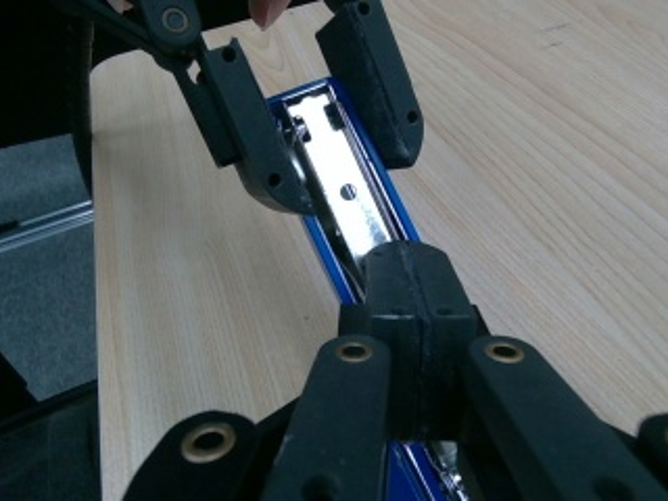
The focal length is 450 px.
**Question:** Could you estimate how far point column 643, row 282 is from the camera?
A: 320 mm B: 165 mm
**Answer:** B: 165 mm

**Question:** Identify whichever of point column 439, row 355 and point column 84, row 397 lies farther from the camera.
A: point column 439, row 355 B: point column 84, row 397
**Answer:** B: point column 84, row 397

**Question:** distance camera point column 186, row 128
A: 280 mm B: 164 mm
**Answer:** A: 280 mm

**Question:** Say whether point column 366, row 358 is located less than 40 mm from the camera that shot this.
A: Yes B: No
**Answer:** B: No

